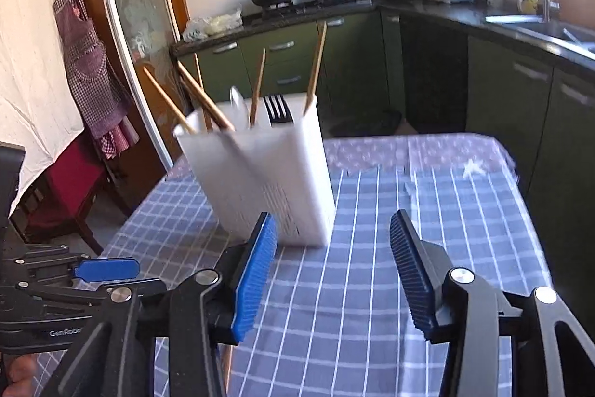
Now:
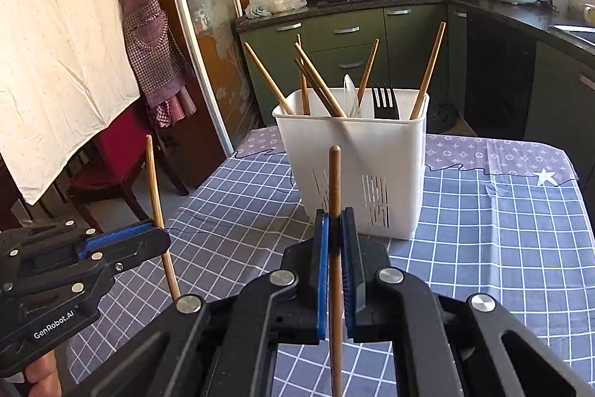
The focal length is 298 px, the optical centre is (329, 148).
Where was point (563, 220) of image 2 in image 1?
[494, 209]
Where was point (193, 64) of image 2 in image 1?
[132, 93]
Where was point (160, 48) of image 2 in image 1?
[99, 79]
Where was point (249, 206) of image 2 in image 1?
[176, 227]
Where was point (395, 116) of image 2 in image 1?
[289, 123]
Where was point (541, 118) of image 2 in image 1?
[479, 112]
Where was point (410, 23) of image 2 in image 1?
[344, 33]
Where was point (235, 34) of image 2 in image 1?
[173, 60]
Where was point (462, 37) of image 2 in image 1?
[396, 42]
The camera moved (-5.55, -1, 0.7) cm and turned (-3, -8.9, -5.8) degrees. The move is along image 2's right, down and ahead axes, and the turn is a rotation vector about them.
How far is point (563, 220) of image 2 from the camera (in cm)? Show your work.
Match in image 1: (494, 209)
Lens distortion: too large to triangulate
Depth ≈ 27.8 cm
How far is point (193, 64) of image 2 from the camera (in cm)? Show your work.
Match in image 1: (132, 93)
Lens distortion: too large to triangulate
Depth ≈ 115.8 cm
